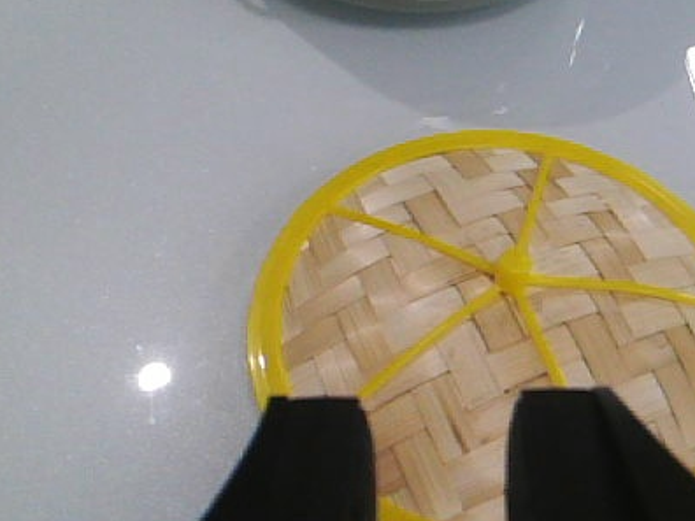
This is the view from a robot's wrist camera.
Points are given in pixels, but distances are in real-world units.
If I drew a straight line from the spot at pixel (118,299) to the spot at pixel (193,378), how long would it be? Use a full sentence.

Between the spot at pixel (118,299) and the spot at pixel (193,378), the distance is 0.056 m.

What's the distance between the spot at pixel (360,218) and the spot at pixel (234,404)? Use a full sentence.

Taking depth into account, the spot at pixel (360,218) and the spot at pixel (234,404) are 0.097 m apart.

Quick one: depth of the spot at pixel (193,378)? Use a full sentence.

The depth of the spot at pixel (193,378) is 0.376 m.

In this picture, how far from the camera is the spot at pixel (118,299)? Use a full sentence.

Relative to the camera, the spot at pixel (118,299) sits at a depth of 0.401 m.

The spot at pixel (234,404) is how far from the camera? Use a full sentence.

The distance between the lens and the spot at pixel (234,404) is 0.367 m.

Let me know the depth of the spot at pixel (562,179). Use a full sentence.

The distance from the camera to the spot at pixel (562,179) is 0.403 m.

